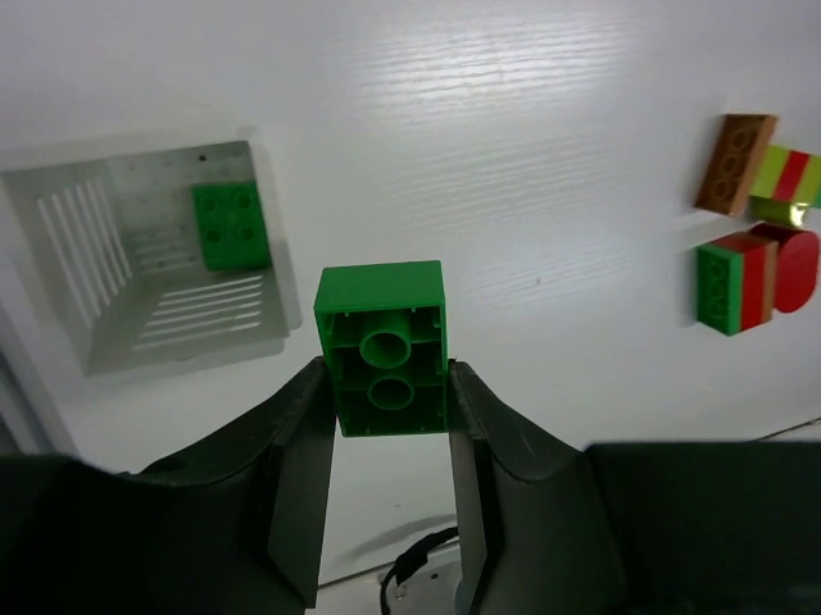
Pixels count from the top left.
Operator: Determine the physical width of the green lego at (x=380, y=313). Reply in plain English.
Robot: 32 millimetres wide.
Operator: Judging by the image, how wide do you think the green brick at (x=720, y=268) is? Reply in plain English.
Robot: Close to 31 millimetres.
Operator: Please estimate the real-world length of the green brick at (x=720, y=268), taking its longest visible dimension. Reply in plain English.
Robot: Roughly 63 millimetres at its longest.
